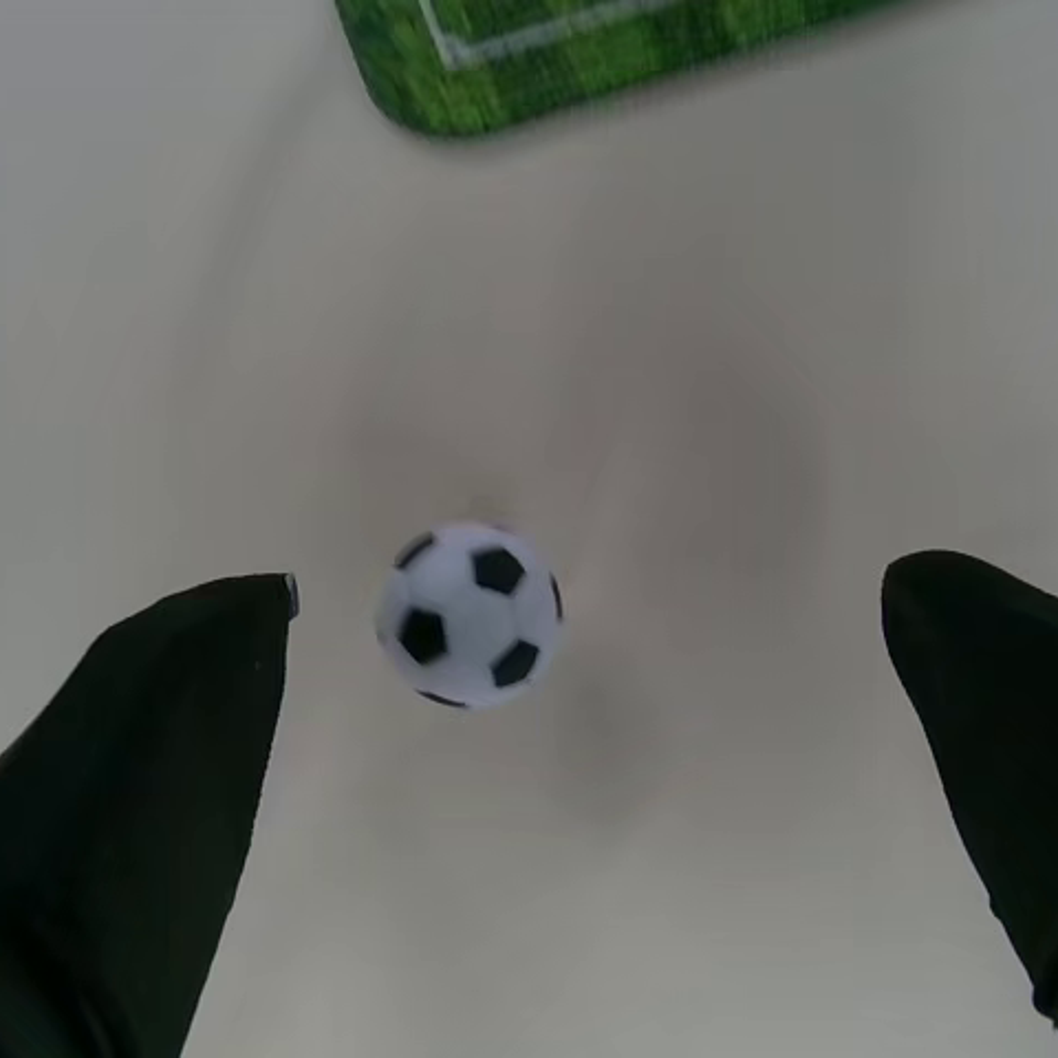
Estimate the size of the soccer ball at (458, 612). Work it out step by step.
Actual span ≈ 2.1 cm
Endpoints: (385, 594), (556, 637)
Span in pixels = √((556 − 385)² + (637 − 594)²) = 176 px
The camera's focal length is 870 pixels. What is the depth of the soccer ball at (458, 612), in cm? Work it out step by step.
Depth = focal length × actual span / span in pixels = 870 × 2.1 / 176 = 10.4 cm
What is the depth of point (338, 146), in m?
0.136
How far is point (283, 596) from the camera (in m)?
0.098
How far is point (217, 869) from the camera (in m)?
0.077
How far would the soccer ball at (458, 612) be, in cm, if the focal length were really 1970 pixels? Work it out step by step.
Depth = focal length × actual span / span in pixels = 1970 × 2.1 / 176 = 23.5 cm
